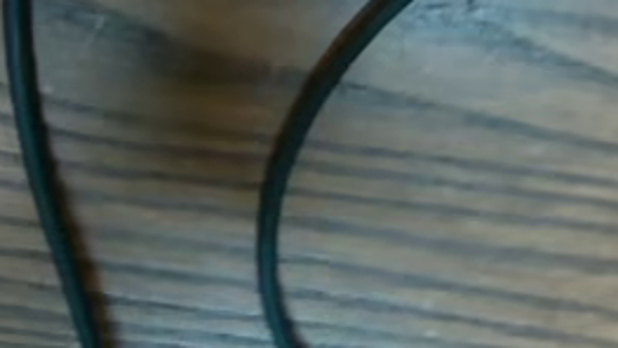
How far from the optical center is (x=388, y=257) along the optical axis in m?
0.132

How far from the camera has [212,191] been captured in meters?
0.129

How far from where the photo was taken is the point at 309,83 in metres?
0.126

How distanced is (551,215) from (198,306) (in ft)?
0.208

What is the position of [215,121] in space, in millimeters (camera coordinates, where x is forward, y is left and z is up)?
(127, 15, 8)

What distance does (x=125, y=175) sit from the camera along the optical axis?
128mm

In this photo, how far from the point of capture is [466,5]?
12.5 cm

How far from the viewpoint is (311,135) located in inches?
5.02

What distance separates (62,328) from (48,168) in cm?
2.7

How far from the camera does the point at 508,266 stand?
133 mm

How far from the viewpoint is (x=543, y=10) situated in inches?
4.93

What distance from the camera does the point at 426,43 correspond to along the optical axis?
0.126 meters

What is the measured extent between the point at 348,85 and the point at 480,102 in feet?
0.073

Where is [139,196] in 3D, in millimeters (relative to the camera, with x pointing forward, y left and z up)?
(128, 27, -4)

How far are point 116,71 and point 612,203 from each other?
86 mm

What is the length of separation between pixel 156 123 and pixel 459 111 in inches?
1.93

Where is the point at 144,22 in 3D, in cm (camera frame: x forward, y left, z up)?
(12.4, 2.4, 2.3)

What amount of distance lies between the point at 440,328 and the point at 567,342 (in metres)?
0.025
